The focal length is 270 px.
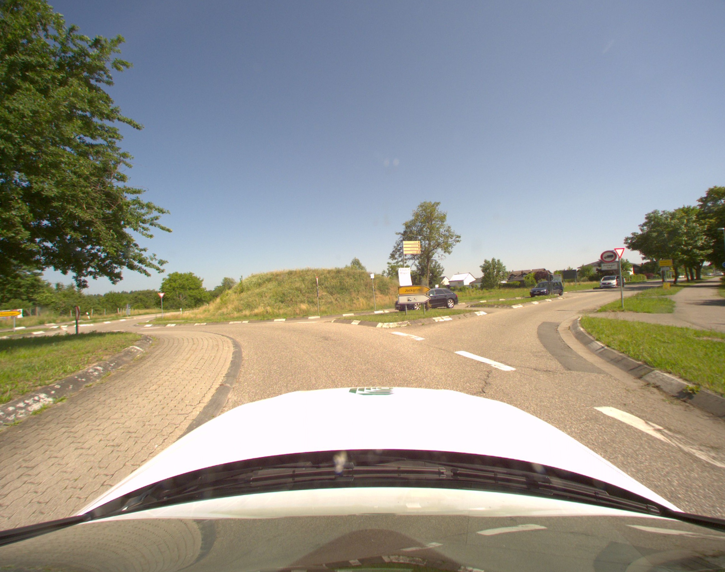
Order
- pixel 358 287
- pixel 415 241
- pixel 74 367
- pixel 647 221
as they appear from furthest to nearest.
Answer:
pixel 647 221 → pixel 358 287 → pixel 415 241 → pixel 74 367

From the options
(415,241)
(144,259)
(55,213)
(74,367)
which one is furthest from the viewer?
(415,241)

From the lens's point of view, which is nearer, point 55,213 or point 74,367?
point 74,367

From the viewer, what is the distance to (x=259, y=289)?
3035 centimetres

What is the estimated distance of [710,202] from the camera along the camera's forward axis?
32.3 m

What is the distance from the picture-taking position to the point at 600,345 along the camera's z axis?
19.3 feet

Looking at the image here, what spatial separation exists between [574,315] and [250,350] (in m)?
13.1

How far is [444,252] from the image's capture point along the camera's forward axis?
1274cm

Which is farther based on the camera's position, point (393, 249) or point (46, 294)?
point (46, 294)

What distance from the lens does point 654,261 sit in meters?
32.2

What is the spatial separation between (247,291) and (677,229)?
46.9m

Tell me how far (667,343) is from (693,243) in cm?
3629

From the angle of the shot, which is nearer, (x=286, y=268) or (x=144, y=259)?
(x=144, y=259)

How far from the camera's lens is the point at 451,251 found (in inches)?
515

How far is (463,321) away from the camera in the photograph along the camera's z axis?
1070 centimetres

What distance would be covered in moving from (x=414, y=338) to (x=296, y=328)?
5309 mm

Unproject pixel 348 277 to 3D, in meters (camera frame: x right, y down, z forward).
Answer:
(-2.19, -0.74, 30.50)

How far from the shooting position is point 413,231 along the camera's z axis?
14.5 metres

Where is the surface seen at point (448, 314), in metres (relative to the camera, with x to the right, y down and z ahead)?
(3.62, 1.34, 12.08)

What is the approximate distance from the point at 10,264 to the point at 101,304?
93.2 metres

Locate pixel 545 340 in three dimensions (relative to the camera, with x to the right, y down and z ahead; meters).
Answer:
(4.59, 1.43, 7.02)

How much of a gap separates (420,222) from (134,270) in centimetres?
1145

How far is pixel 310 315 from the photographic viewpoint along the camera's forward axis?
19.8m
